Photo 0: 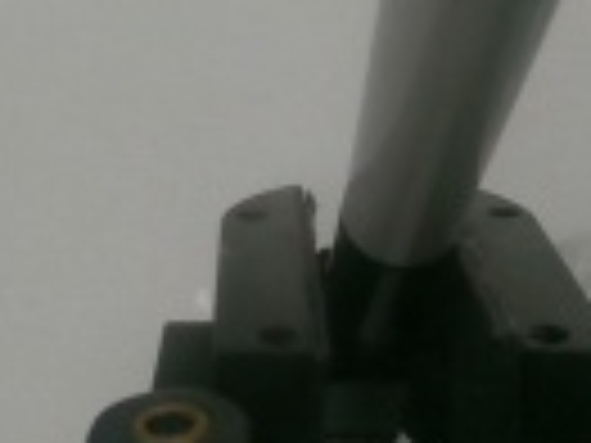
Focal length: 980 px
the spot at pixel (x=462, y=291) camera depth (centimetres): 9
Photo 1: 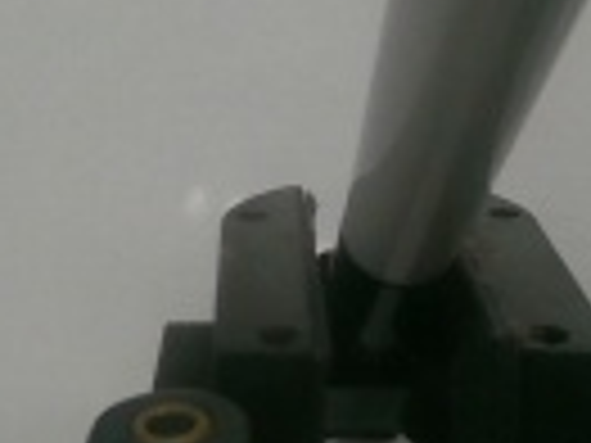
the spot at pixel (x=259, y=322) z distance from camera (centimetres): 8
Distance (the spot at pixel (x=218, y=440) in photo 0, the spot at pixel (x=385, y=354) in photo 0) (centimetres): 4
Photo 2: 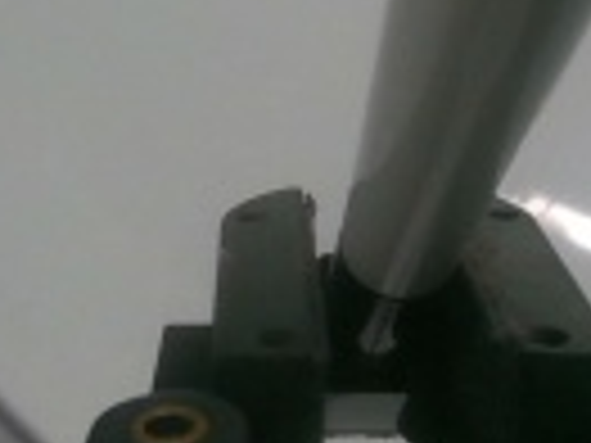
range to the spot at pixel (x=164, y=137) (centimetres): 24
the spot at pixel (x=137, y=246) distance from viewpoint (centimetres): 24
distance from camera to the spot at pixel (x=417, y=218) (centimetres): 8
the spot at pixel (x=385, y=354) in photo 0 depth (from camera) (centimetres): 10
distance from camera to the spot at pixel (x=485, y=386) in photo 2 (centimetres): 8
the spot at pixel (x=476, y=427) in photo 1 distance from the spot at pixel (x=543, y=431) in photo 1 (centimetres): 1
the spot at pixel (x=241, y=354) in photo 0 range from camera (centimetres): 8
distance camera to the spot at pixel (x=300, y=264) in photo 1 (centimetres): 9
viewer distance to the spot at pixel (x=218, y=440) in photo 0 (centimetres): 7
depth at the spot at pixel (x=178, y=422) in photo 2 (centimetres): 7
